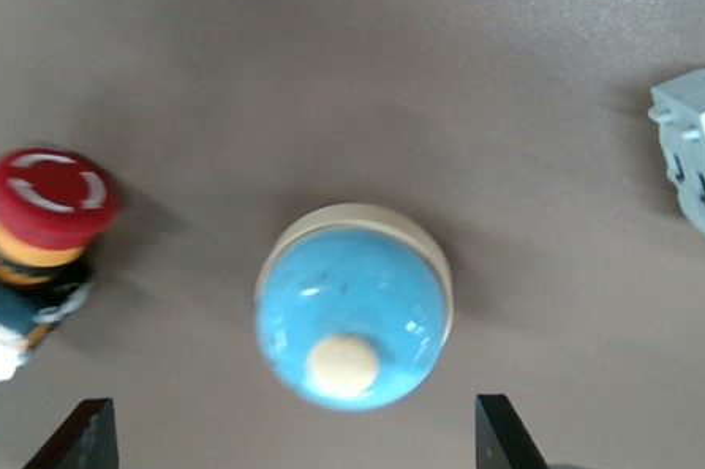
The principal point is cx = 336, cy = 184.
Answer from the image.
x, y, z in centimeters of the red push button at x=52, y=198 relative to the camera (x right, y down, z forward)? [-8.6, 0.4, 18.5]
